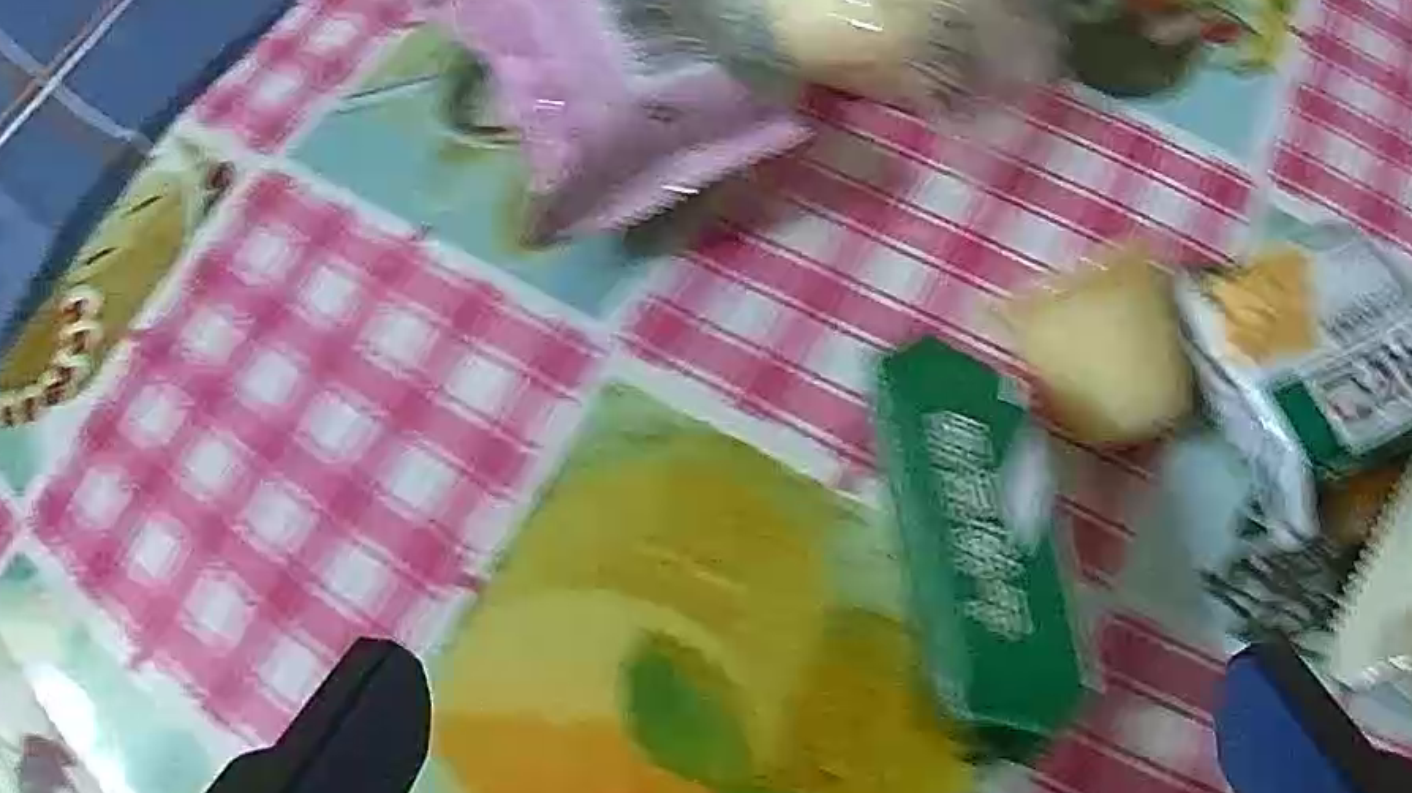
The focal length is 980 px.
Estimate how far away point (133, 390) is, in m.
0.213
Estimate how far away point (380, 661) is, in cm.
9.3
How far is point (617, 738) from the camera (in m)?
0.183
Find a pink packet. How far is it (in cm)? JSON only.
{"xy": [623, 106], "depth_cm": 20.5}
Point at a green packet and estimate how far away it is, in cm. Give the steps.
Location: (965, 457)
Endpoints: (941, 342), (1025, 758)
Size in pixels = sqrt((1025 - 941)**2 + (758 - 342)**2) = 424 px
Actual size ~ 7.5 cm
Depth = focal length * actual size / size in pixels = 980 * 7.5 / 424 = 17.3 cm
